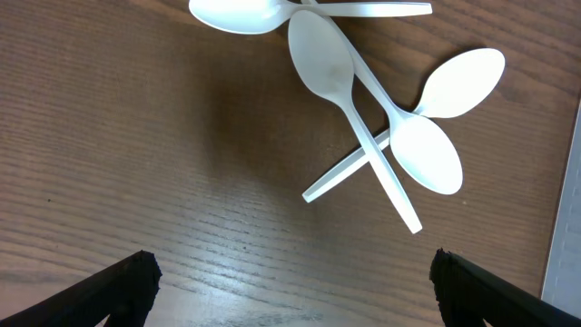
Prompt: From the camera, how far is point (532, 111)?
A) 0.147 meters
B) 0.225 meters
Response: B

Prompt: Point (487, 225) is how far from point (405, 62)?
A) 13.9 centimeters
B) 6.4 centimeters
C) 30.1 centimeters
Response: A

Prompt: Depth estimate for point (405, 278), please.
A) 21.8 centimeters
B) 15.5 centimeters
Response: A

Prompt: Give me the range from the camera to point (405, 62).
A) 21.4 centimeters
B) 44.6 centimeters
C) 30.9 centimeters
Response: A

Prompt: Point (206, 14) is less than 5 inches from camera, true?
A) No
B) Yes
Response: A

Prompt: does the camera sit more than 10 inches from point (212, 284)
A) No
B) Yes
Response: A

